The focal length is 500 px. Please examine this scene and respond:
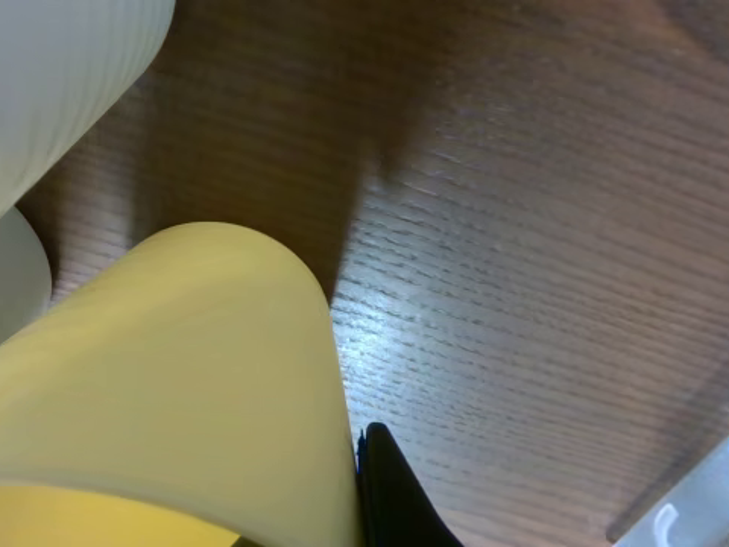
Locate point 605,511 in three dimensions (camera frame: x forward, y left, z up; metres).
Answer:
(0.181, -0.087, -0.086)

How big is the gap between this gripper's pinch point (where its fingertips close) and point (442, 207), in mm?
59

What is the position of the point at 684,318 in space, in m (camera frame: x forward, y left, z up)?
(0.134, -0.085, -0.012)

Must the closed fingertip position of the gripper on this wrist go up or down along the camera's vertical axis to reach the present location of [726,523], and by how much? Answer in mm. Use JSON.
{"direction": "down", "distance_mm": 37}

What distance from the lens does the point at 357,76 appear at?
0.102 metres

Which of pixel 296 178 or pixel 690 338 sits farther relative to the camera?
pixel 690 338

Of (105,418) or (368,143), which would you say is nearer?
(105,418)

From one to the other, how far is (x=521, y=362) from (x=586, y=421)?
34 mm

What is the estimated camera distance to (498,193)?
0.380 ft

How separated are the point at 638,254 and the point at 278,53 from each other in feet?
0.318

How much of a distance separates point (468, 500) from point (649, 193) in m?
0.123

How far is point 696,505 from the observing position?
0.154 meters

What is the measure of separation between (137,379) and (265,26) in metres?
0.073

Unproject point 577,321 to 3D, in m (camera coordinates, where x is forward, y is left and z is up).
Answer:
(0.135, -0.057, -0.013)

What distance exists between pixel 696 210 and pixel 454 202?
0.056 m

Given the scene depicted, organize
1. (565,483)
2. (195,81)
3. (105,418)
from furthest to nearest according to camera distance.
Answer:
(565,483) > (195,81) > (105,418)

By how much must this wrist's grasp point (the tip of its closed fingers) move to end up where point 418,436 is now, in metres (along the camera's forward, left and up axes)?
(0.067, -0.023, -0.019)

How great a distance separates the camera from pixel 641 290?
130 mm

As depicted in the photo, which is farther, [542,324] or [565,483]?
[565,483]

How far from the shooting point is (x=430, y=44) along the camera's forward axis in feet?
0.324

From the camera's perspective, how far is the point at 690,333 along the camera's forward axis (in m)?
0.137

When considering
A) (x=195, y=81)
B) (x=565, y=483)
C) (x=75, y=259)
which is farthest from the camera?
(x=565, y=483)

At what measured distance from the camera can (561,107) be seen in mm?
105

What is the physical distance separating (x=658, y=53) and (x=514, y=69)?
0.091ft

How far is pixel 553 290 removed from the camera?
130 mm

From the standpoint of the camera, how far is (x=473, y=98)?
0.104 metres

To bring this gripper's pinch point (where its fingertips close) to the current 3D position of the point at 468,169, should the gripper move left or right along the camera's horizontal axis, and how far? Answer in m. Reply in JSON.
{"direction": "right", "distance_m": 0.029}
